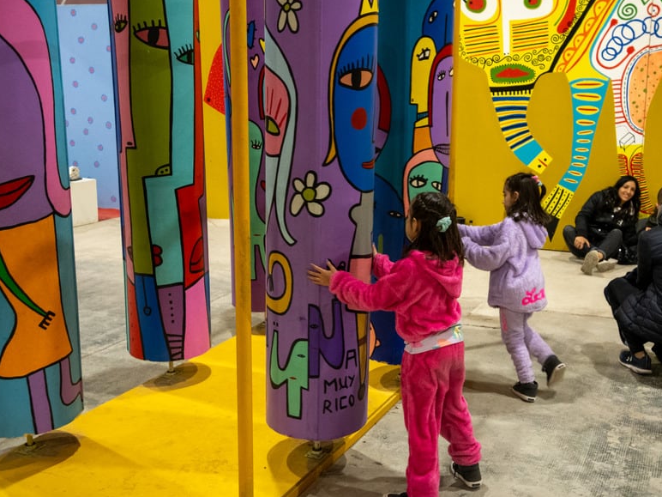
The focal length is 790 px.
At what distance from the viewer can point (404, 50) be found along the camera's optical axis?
4.22 m

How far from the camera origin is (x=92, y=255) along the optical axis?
820cm

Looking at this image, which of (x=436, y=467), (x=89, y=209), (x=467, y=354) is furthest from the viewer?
(x=89, y=209)

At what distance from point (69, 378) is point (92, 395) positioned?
1.07 metres

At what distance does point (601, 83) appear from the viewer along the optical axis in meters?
7.90

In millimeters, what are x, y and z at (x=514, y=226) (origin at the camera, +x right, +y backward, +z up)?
(1044, -4464, 128)

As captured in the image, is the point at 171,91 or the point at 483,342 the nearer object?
the point at 171,91

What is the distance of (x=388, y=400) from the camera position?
182 inches

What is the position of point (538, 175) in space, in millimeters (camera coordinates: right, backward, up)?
(2210, -8289, 774)

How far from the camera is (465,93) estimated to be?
8.47 m

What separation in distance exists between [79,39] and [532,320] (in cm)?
695

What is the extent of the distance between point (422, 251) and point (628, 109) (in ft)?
17.6

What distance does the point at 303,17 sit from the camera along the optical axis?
324 centimetres

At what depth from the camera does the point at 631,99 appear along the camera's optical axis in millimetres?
7806

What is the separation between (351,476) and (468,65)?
18.6 feet

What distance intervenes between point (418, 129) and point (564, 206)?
4.42m

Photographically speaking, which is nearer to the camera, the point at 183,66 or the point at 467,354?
the point at 183,66

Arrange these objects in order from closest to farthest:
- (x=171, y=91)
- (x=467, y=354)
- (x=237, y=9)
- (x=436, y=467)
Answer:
1. (x=237, y=9)
2. (x=436, y=467)
3. (x=171, y=91)
4. (x=467, y=354)

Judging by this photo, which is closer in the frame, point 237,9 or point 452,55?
point 237,9

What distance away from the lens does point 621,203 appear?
786 centimetres

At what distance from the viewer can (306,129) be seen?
10.9ft

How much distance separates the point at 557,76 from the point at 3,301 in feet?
20.4

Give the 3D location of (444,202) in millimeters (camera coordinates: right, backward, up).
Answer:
(491, -3385, 200)
